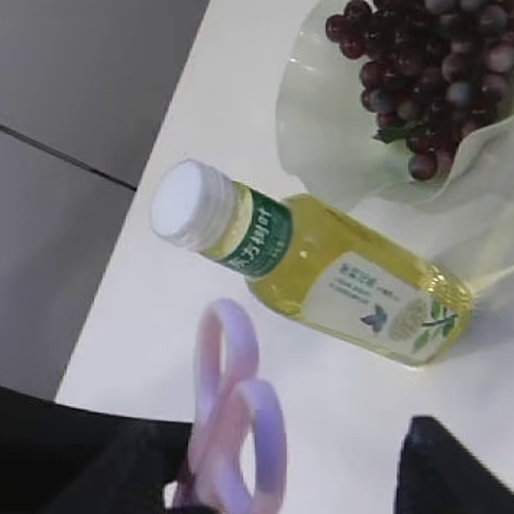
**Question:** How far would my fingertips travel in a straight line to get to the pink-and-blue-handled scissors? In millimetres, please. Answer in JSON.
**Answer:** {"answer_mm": 41}

